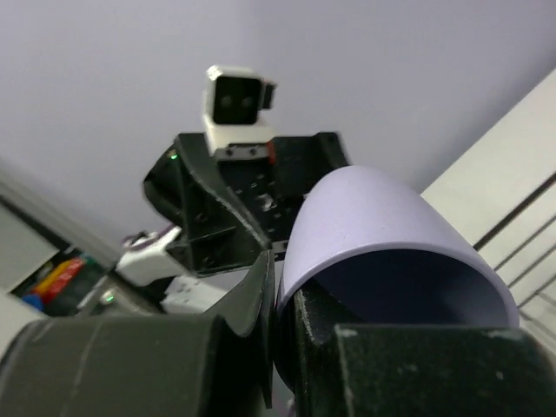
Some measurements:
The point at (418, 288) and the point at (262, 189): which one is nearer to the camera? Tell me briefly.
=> Should be the point at (418, 288).
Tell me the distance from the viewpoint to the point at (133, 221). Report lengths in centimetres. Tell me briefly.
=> 74.9 centimetres or so.
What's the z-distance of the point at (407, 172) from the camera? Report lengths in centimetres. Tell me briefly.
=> Estimated at 76.9 centimetres.
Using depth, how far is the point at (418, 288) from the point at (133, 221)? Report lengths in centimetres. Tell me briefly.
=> About 71.5 centimetres apart.
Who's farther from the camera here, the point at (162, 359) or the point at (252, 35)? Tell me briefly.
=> I'd go with the point at (252, 35).
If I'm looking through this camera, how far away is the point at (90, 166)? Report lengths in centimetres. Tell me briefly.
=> It's about 69.4 centimetres away.
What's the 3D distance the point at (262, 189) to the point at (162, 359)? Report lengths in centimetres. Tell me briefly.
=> Roughly 23.2 centimetres.
